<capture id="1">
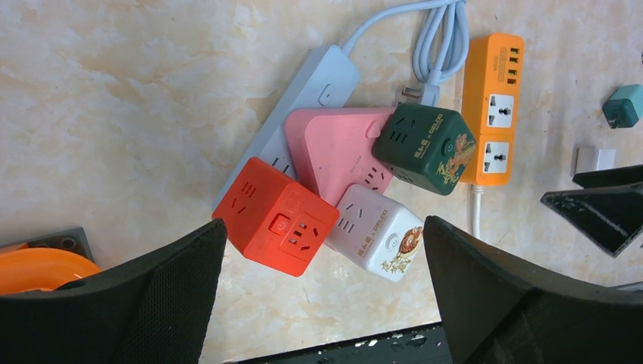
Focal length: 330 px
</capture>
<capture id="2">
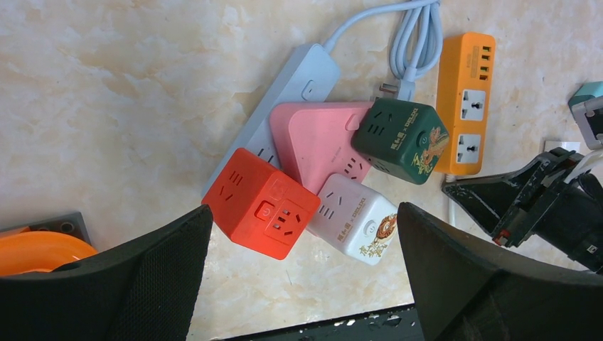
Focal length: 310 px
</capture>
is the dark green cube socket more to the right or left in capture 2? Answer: right
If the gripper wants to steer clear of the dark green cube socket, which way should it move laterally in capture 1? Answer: left
